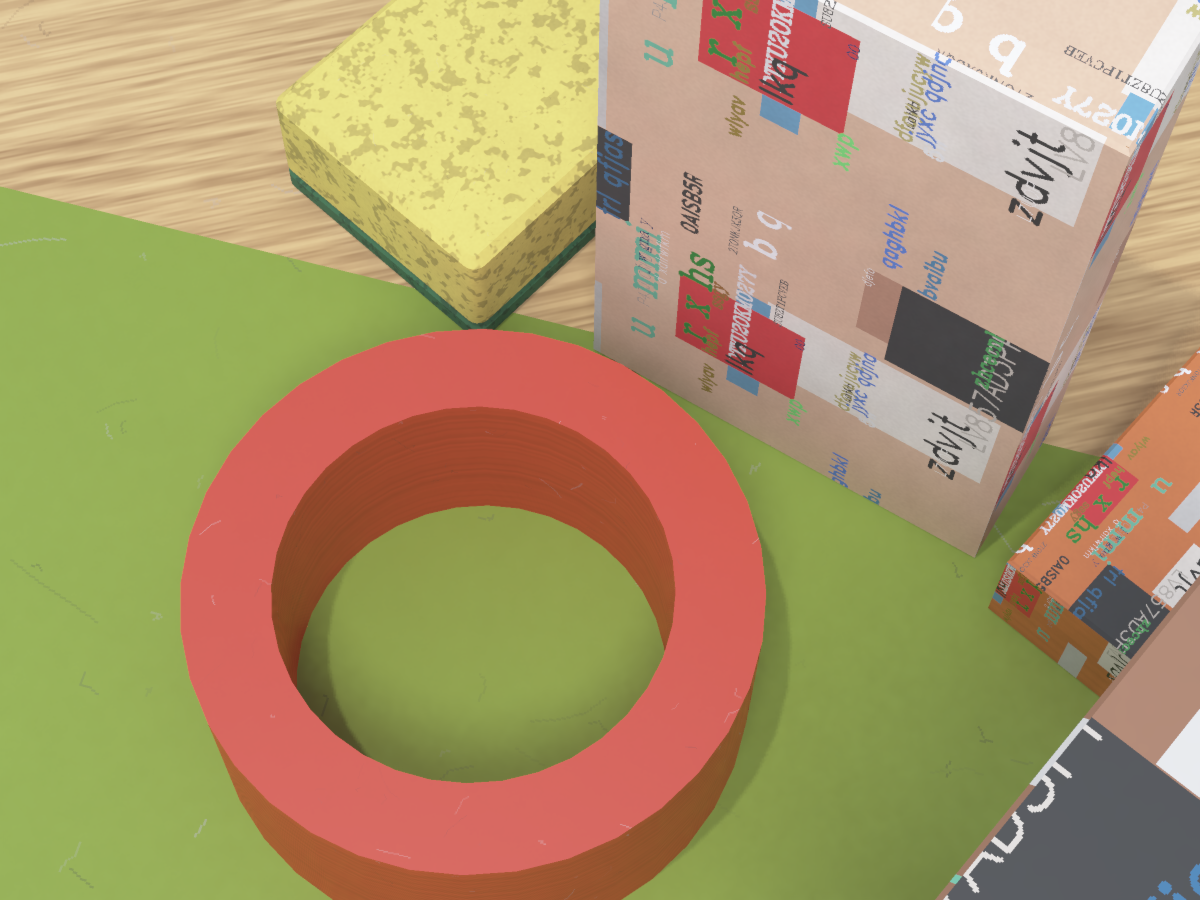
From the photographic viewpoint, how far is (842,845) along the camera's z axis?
0.494m

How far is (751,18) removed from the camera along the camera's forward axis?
401mm

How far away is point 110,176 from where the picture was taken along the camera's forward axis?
1.830ft

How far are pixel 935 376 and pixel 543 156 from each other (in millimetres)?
105

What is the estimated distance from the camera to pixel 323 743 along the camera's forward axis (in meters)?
0.451

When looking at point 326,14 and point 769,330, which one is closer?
point 769,330

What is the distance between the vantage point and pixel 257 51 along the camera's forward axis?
57.2cm

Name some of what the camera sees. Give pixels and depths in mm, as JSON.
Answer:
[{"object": "sponge", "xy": [457, 145], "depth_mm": 522}]

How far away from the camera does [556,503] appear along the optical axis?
515 millimetres

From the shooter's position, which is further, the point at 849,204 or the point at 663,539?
the point at 663,539

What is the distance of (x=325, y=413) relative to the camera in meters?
0.480

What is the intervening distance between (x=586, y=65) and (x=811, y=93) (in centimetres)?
13.0

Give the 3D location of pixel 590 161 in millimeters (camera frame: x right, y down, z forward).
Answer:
(-2, -61, 522)

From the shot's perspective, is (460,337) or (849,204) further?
(460,337)

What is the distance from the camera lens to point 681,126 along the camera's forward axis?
1.447ft

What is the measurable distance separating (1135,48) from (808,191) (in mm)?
72

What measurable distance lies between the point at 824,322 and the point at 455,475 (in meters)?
0.087

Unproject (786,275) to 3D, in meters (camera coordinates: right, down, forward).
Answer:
(0.035, -0.033, 0.464)
